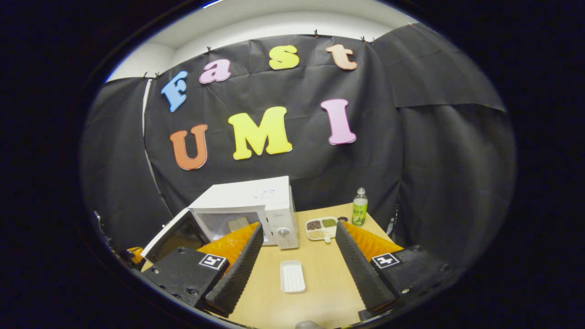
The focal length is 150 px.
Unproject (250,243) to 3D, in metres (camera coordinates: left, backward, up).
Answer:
(0.036, -0.098, -0.068)

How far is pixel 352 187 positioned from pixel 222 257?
919 mm

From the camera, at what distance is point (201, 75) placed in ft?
2.09

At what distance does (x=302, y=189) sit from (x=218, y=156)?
57.3 centimetres

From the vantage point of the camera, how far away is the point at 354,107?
29.78 inches

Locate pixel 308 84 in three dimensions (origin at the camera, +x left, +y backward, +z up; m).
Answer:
(-0.079, -0.742, 0.572)

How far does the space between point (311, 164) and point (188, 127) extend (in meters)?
0.85

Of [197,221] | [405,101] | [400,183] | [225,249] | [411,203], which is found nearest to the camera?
[225,249]

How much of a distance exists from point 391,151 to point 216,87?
1225 mm

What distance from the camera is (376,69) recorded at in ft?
2.18

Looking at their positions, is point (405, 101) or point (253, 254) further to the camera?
point (405, 101)

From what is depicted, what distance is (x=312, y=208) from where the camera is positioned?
3.038ft

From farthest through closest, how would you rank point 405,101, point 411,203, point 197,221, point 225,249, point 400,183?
point 400,183 > point 411,203 > point 405,101 > point 197,221 > point 225,249

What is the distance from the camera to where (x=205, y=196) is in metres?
0.54

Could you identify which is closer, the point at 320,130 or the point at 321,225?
the point at 321,225

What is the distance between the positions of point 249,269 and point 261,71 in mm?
997

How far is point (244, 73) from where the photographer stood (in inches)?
27.23

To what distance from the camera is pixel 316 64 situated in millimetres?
696

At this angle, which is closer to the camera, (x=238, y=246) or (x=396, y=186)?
(x=238, y=246)

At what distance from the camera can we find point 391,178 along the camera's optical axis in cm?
84.2

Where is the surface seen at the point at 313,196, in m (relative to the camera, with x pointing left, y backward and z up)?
(-0.115, -0.906, -0.205)

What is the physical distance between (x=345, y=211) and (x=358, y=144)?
454mm

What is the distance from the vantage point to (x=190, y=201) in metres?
0.87
